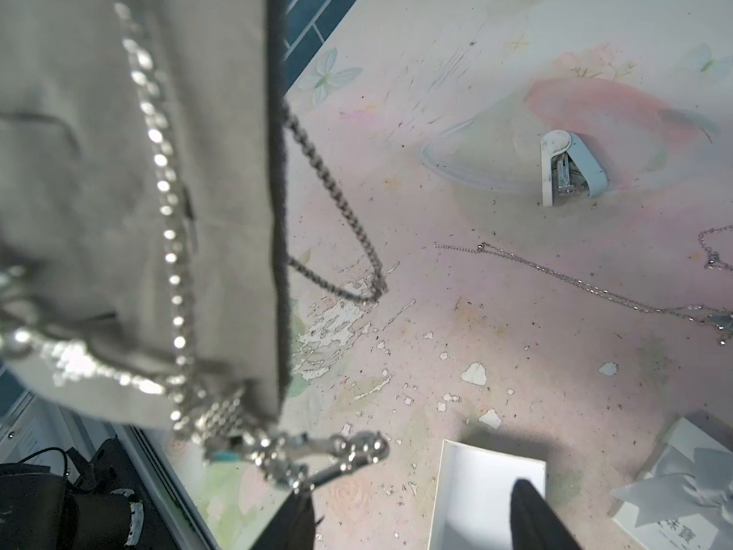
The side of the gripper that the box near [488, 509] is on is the right.
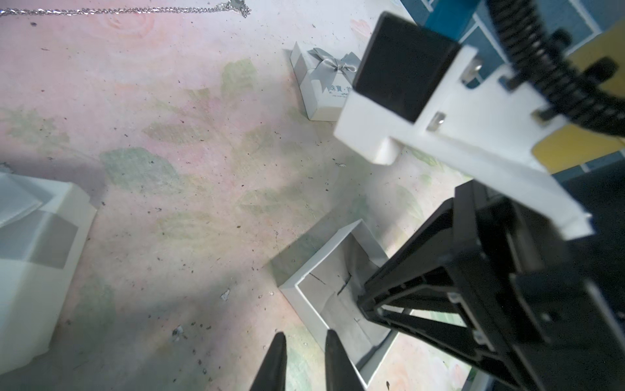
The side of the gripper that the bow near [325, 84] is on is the right.
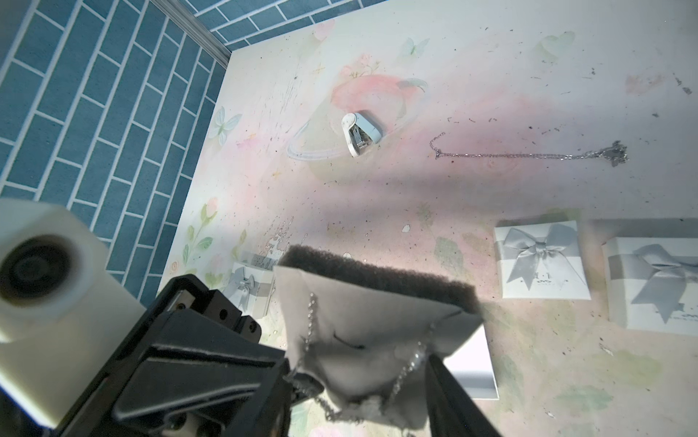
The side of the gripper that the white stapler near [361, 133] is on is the right.
